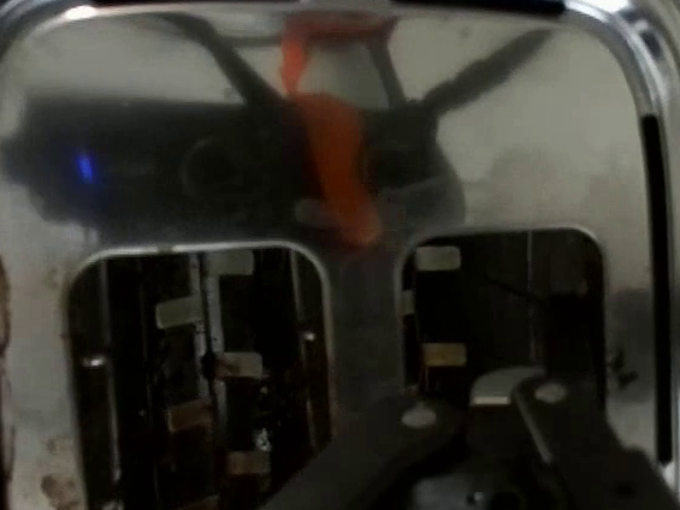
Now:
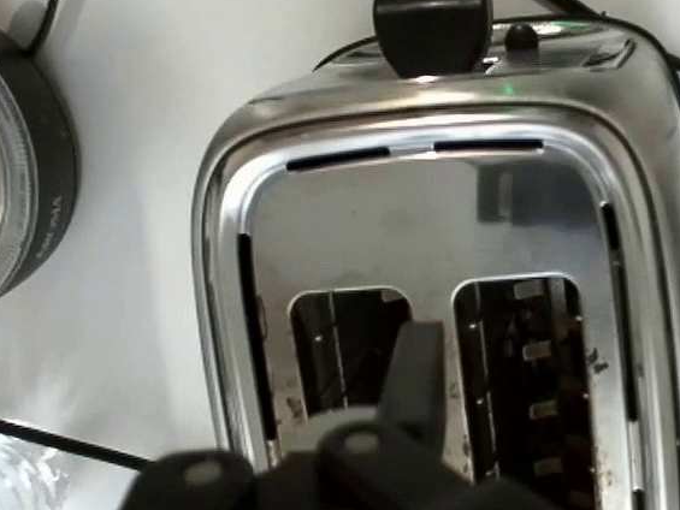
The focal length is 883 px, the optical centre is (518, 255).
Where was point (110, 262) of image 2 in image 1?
out of view
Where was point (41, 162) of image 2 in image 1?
out of view
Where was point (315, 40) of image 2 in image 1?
out of view
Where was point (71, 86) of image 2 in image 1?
out of view
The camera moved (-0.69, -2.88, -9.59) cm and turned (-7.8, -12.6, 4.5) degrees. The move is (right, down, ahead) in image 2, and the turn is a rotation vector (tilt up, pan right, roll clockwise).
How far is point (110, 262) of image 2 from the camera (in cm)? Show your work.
Match in image 1: out of view, so can't triangulate
Estimated depth ≈ 45.7 cm
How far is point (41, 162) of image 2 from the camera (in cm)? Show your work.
Match in image 1: out of view, so can't triangulate
Estimated depth ≈ 39.3 cm
